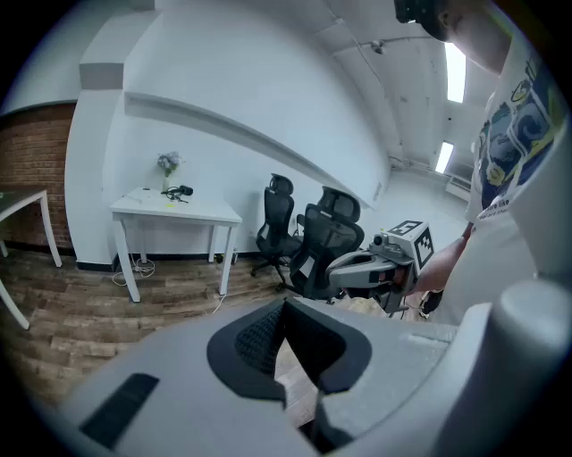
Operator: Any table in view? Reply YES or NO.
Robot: YES
